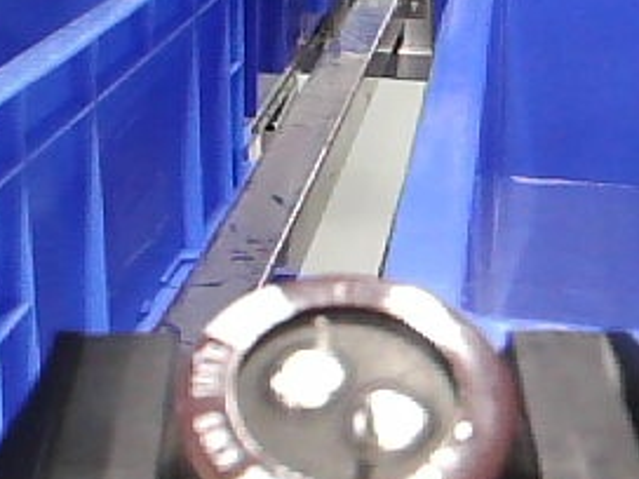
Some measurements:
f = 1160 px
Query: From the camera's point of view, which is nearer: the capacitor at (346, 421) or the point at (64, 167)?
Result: capacitor at (346, 421)
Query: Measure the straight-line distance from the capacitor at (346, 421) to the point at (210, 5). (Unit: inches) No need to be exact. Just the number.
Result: 19
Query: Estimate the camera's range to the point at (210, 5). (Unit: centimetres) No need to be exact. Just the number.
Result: 57
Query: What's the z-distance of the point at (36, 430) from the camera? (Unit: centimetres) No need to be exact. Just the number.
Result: 10
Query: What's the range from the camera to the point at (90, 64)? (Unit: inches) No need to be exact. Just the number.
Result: 17
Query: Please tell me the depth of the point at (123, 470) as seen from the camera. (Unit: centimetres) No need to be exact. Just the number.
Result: 9
